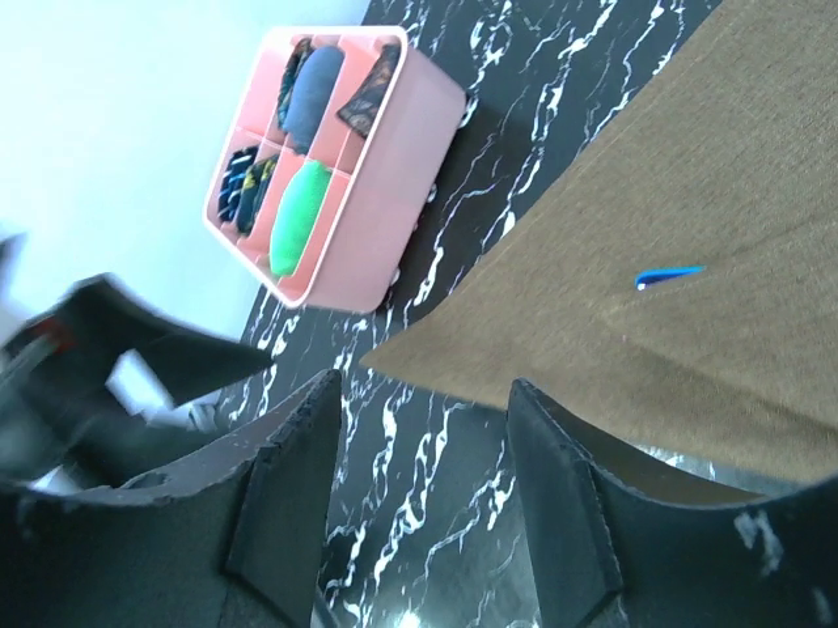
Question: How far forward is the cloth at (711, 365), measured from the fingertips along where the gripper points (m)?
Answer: About 0.070 metres.

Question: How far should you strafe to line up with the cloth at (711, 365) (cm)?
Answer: Right 15.1 centimetres.

